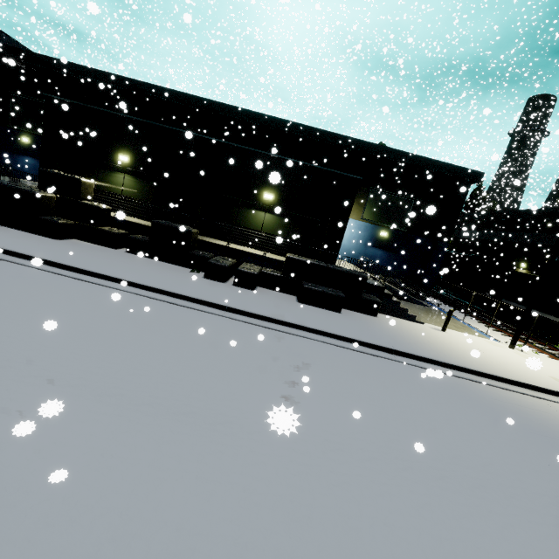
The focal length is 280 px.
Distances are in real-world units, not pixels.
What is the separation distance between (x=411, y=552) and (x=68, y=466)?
4340 millimetres

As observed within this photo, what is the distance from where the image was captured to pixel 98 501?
3.12 meters

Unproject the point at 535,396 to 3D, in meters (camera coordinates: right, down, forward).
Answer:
(8.66, 3.97, 9.44)

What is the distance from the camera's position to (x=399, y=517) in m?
3.86

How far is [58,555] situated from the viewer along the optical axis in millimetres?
2615

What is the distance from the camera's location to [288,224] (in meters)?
15.6

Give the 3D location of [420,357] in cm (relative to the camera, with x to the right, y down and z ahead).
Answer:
(492, 272, 974)

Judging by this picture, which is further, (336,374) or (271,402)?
(336,374)

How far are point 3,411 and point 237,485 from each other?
341 cm

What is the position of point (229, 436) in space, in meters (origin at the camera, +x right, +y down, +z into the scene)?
(-0.81, 2.52, 4.50)

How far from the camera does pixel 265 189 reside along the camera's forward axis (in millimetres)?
15148

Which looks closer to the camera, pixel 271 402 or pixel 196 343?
pixel 271 402

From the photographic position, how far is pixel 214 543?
3014 millimetres

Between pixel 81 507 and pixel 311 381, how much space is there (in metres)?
4.74

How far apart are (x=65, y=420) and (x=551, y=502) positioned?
8109 mm

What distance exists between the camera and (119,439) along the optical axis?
12.9 ft

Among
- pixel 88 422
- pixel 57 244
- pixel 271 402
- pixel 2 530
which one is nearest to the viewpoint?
pixel 2 530

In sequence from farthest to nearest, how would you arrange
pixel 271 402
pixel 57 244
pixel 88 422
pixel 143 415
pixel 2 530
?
pixel 57 244
pixel 271 402
pixel 143 415
pixel 88 422
pixel 2 530

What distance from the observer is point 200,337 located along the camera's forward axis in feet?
24.6

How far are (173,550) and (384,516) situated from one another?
8.99 feet

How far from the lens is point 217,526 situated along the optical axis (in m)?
3.19

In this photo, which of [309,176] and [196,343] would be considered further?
[309,176]

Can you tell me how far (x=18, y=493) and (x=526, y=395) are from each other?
510 inches
